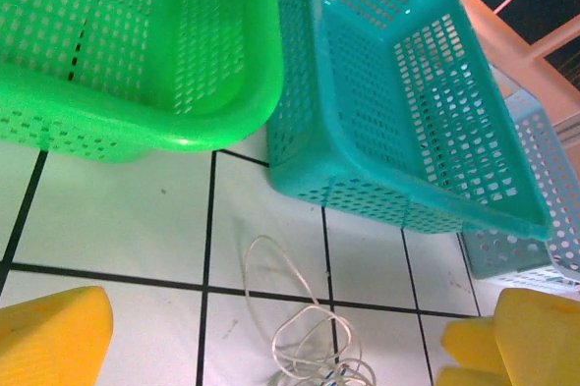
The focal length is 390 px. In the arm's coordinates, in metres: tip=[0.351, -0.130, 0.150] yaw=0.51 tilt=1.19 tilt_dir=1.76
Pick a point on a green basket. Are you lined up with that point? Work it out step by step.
Green basket: pixel (133, 37)
Going straight down, the gripper lands at: (118, 370)
Gap right in the image ~ -0.048 m, ignoring height (the point only appears right of the landing spot because of the viewpoint)
Gap up in the image ~ 0.205 m
Image right, in the arm's axes = (cos(yaw), sin(yaw)) = (cos(0.51), sin(0.51)) = (0.873, 0.488)
Image up, in the arm's axes = (-sin(yaw), cos(yaw)) = (-0.488, 0.873)
Move = gap right * image right + gap up * image up = -0.048 * (0.873, 0.488) + 0.205 * (-0.488, 0.873) = (-0.142, 0.156) m
New position = tip + move = (0.351, -0.130) + (-0.142, 0.156) = (0.209, 0.026) m
Distance to move = sqrt((-0.142)**2 + 0.156**2) = 0.211 m
Lined up (within 0.02 m)? 0.211 >= 0.02, so no
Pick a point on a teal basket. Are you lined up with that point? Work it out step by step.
Teal basket: pixel (392, 128)
Going straight down, the gripper lands at: (118, 370)
Gap right in the image ~ 0.231 m
Gap up in the image ~ 0.265 m
Image right, in the arm's axes = (cos(yaw), sin(yaw)) = (cos(0.51), sin(0.51)) = (0.873, 0.488)
Image up, in the arm's axes = (-sin(yaw), cos(yaw)) = (-0.488, 0.873)
Move = gap right * image right + gap up * image up = 0.231 * (0.873, 0.488) + 0.265 * (-0.488, 0.873) = (0.072, 0.344) m
New position = tip + move = (0.351, -0.130) + (0.072, 0.344) = (0.423, 0.214) m
Distance to move = sqrt(0.072**2 + 0.344**2) = 0.351 m
Lined up (within 0.02 m)? 0.351 >= 0.02, so no
